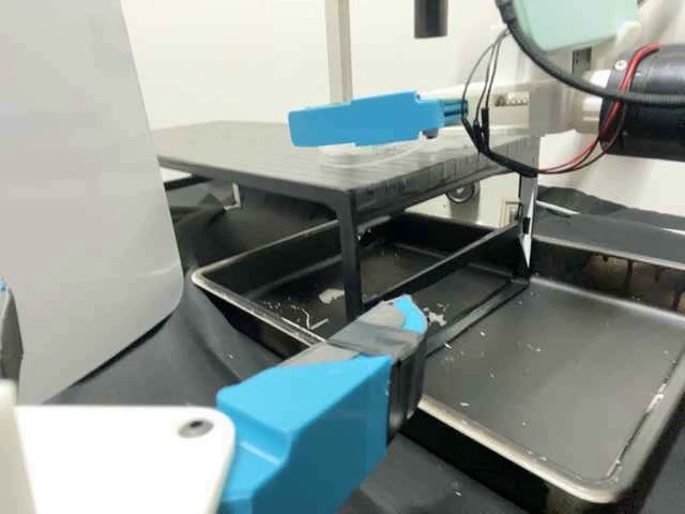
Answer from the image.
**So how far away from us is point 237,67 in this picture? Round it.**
approximately 100 cm

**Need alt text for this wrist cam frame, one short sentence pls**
Blue robot gripper parts around a black slatted rack and a dark metal-rimmed tray on black cloth.

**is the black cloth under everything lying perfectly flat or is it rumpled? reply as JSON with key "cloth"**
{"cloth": "rumpled"}

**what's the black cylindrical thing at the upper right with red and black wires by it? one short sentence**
It looks like a motor on a robot arm.

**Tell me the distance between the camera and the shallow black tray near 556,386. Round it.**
approximately 33 cm

